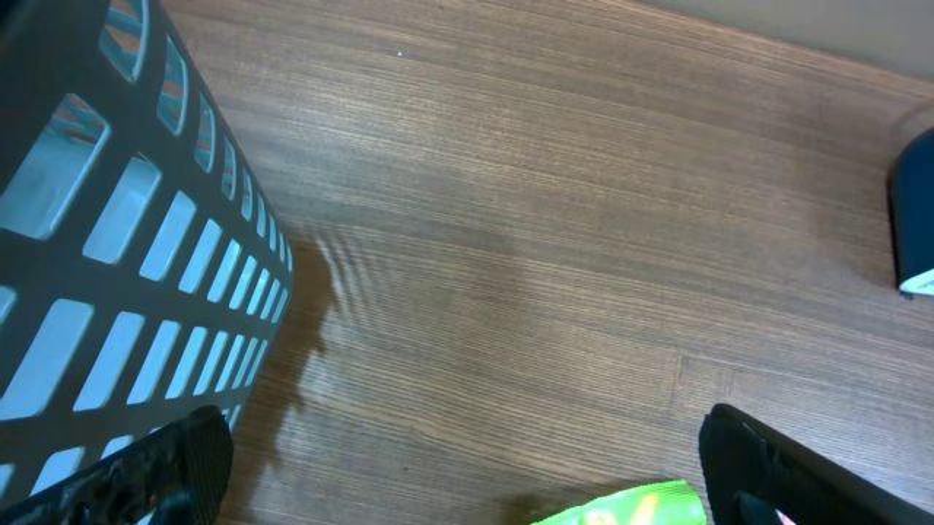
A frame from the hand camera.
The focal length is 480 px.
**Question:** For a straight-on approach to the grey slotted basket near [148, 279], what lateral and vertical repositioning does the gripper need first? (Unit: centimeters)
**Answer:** Left 9.0 cm; up 0.9 cm.

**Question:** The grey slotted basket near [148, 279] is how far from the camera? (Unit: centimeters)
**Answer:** About 13.4 cm.

